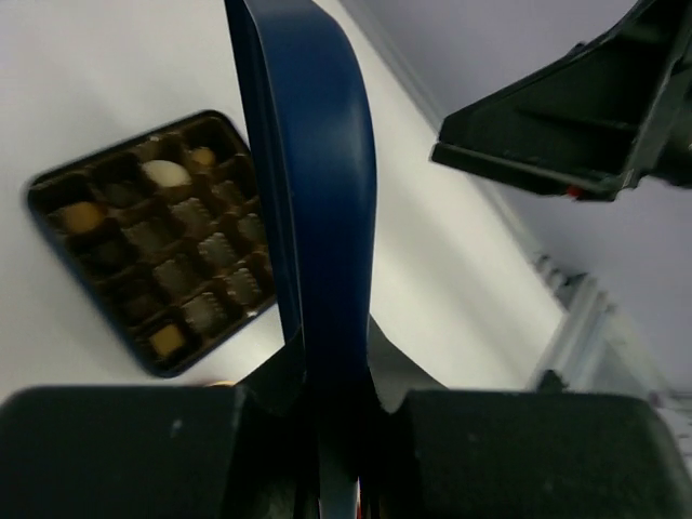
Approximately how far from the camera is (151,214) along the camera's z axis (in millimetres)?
362

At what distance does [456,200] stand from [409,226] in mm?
106

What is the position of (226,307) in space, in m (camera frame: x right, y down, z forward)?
(-0.109, 0.041, 0.384)

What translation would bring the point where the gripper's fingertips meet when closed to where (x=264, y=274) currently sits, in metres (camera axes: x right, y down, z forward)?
(-0.074, -0.007, 0.249)

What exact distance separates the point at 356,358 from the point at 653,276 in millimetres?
747

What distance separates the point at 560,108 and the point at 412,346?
0.365 m

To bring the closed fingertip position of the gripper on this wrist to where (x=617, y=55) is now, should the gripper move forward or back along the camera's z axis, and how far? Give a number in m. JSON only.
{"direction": "forward", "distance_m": 0.029}

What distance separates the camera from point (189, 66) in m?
0.456

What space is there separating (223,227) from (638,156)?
315mm

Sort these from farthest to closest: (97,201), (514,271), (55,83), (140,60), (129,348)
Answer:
(514,271), (140,60), (55,83), (97,201), (129,348)

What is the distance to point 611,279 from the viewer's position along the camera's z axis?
703 millimetres

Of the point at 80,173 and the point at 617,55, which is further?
the point at 80,173

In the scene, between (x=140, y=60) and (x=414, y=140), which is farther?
(x=414, y=140)

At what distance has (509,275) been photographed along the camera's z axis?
63.0 centimetres

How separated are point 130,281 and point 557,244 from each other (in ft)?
2.169

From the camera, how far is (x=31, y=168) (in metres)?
0.358

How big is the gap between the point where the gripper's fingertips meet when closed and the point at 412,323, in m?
0.382

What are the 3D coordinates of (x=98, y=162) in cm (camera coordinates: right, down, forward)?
(-19.7, -7.9, 33.4)

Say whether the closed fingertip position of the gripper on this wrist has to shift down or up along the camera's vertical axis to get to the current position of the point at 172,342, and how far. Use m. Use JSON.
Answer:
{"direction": "down", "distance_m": 0.050}

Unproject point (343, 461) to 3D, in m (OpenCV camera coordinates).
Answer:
(-0.001, 0.044, 0.094)

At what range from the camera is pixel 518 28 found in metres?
0.559

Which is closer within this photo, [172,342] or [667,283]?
[172,342]

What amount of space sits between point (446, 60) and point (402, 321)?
412mm

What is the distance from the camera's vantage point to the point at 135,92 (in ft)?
1.375

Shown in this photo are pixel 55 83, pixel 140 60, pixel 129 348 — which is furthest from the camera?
pixel 140 60

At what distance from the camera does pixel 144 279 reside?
0.346 m

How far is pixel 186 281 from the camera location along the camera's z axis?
363mm
